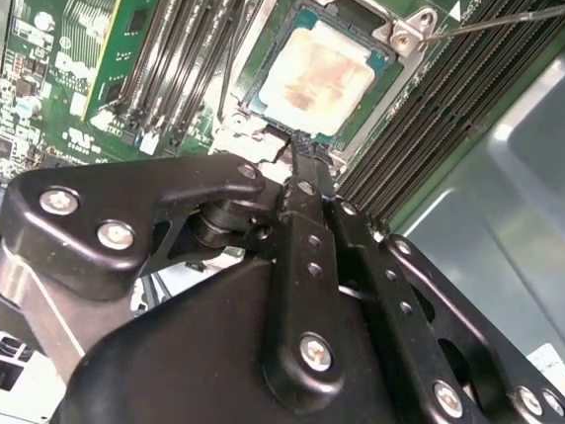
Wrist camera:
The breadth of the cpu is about 4.2 cm.
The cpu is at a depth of 17.8 cm.
